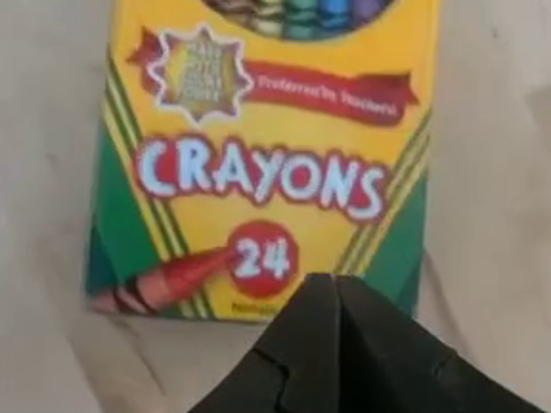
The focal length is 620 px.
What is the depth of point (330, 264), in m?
0.126
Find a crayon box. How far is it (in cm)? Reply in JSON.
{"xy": [270, 102], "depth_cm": 12.3}
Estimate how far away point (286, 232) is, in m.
0.124
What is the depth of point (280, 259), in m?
0.123
